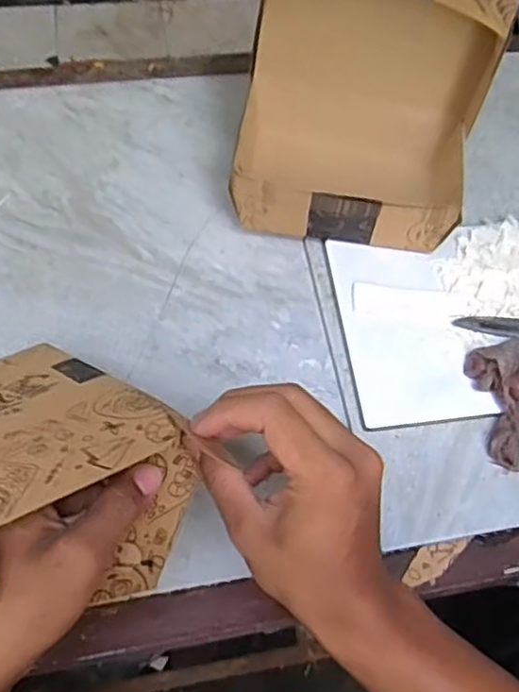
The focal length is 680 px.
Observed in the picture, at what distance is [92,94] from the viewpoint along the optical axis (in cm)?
68.9

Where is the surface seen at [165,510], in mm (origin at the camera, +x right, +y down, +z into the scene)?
(-52, 92, 372)

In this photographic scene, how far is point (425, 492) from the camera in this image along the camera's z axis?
0.500 metres

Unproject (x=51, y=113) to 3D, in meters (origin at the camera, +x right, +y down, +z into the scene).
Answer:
(-0.196, -0.217, 0.672)

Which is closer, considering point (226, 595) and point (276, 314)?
point (226, 595)

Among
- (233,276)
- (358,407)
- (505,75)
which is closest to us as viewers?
(358,407)

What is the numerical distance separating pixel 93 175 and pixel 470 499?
0.435m

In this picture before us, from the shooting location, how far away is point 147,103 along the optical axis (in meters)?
0.688

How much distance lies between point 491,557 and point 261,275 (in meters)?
0.297

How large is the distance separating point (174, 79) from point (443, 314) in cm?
36.6

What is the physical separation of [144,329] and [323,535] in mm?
293

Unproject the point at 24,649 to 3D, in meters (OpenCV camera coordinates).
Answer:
(-0.103, 0.133, 0.292)

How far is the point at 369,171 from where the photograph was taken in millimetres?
619

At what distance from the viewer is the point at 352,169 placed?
61.8 cm

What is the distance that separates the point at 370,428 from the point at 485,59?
0.300m

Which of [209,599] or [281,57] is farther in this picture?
[281,57]

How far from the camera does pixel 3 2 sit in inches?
65.63

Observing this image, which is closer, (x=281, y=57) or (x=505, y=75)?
(x=281, y=57)

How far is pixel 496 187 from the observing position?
64.8 cm

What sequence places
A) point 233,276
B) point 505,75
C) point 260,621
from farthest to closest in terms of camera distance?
point 505,75
point 233,276
point 260,621

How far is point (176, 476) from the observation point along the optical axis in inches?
14.73

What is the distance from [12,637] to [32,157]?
474 mm

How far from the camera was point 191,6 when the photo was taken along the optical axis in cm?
167.1
